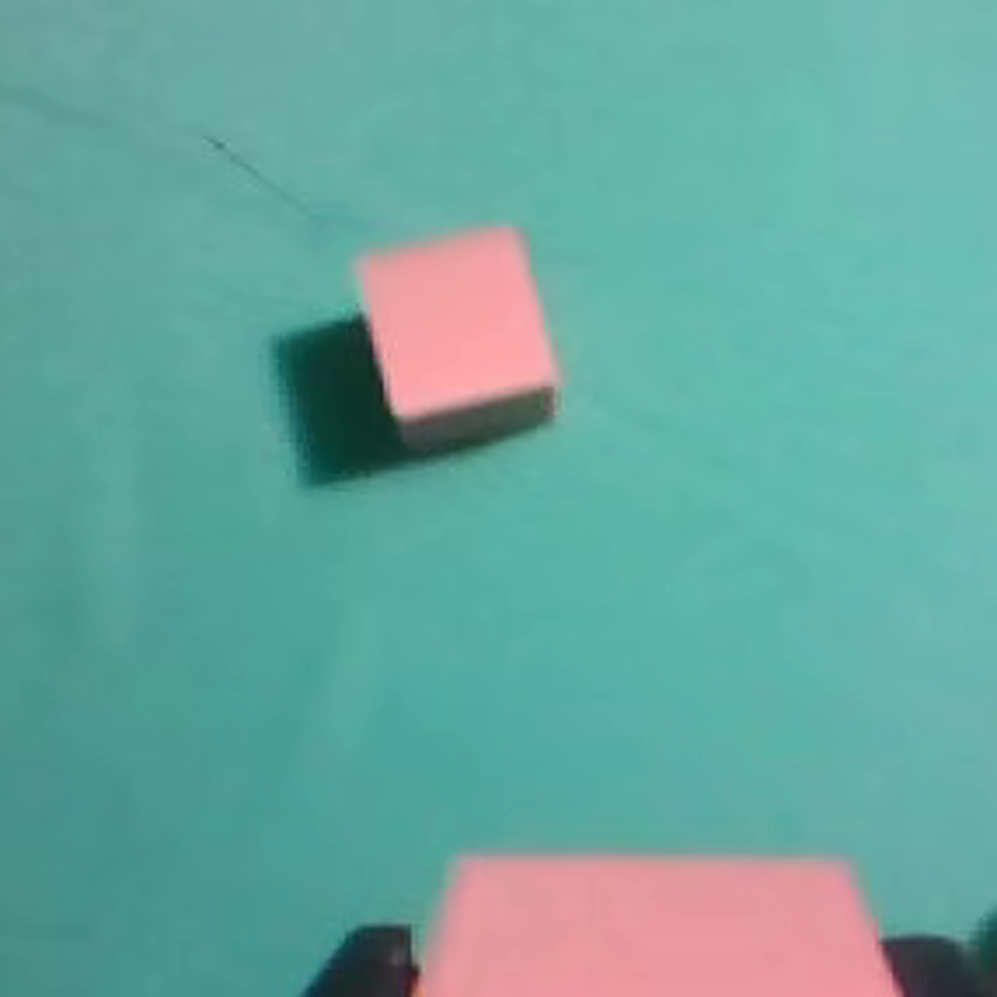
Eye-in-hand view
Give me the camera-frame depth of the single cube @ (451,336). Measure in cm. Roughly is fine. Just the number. 31
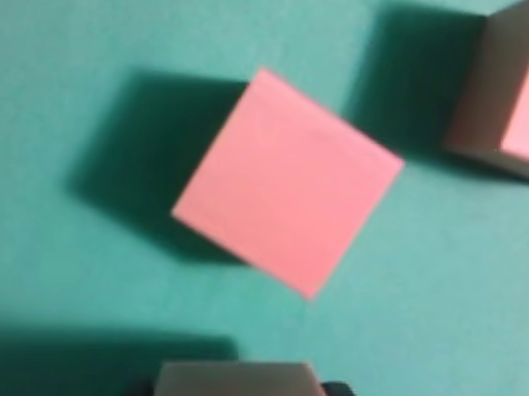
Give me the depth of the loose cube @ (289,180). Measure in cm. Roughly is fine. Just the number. 11
